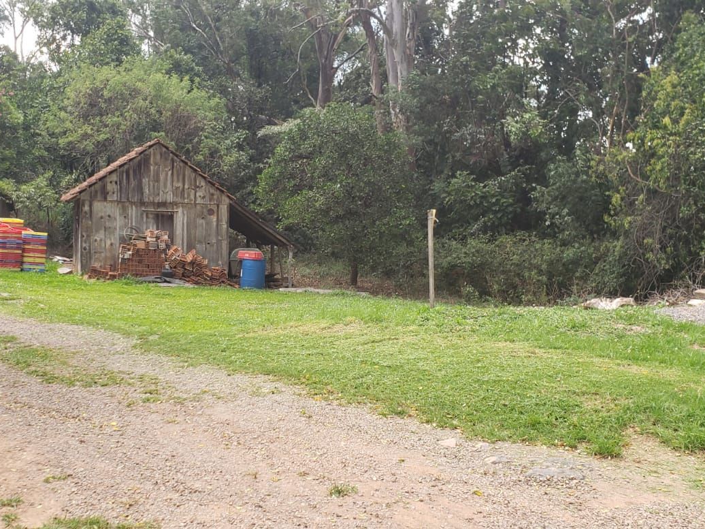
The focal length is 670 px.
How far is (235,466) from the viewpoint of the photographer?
471cm

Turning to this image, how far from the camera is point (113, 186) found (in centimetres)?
1907

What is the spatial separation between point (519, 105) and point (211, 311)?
1678 centimetres

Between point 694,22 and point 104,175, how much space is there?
18287 millimetres

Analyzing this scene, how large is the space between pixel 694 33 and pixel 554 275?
7930 mm

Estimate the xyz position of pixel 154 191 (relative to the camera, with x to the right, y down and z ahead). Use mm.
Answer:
(-5946, -2186, 19596)

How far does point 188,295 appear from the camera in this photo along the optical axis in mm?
16120

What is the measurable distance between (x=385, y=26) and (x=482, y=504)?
25.0m

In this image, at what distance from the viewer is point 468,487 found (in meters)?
4.48

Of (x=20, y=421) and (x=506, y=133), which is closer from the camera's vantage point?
(x=20, y=421)

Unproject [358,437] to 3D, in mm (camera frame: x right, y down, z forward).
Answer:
(43, 1390, 5438)

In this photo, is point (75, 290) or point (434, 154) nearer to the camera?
point (75, 290)

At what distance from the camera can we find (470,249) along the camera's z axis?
22.1 metres

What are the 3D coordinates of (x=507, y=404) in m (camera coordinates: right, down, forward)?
(1.37, 1.26, 6.23)

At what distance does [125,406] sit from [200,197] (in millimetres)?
14679

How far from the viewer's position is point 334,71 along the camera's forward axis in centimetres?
3505

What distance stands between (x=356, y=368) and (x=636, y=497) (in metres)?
3.76

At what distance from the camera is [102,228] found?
18925 mm

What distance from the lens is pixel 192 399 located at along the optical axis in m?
6.39

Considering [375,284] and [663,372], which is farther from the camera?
[375,284]

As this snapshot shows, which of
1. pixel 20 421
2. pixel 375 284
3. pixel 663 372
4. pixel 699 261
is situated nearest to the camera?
pixel 20 421

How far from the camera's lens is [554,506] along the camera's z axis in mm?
4238

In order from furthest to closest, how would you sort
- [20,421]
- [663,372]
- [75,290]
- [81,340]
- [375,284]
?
[375,284] → [75,290] → [81,340] → [663,372] → [20,421]
